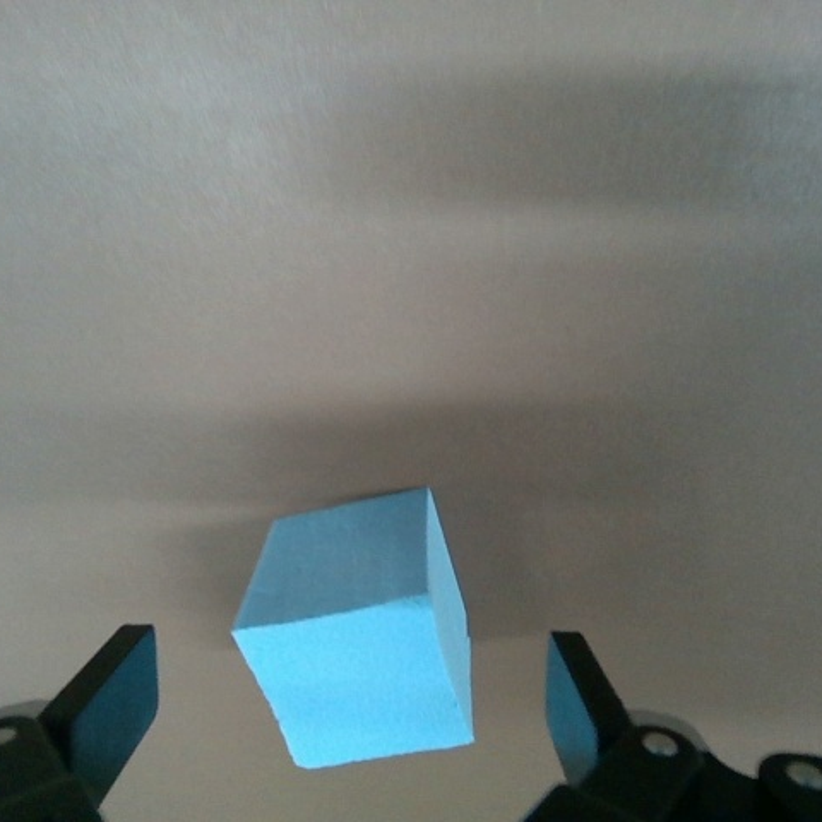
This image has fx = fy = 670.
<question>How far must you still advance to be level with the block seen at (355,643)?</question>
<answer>roughly 0.026 metres</answer>
